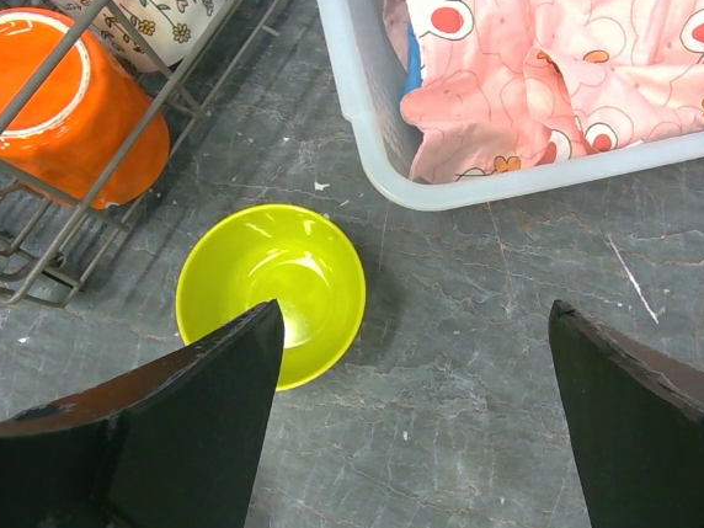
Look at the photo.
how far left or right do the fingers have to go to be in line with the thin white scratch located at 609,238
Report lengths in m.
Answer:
Right 0.136 meters
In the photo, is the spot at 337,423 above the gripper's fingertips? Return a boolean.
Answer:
False
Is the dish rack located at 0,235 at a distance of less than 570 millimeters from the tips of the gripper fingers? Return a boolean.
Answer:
True
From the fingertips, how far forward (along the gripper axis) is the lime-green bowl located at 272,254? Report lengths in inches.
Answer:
5.7 inches
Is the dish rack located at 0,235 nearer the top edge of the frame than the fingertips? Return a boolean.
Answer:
True
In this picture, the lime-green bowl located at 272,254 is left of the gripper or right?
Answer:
Left
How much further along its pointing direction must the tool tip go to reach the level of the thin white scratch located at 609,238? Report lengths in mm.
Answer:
166 millimeters
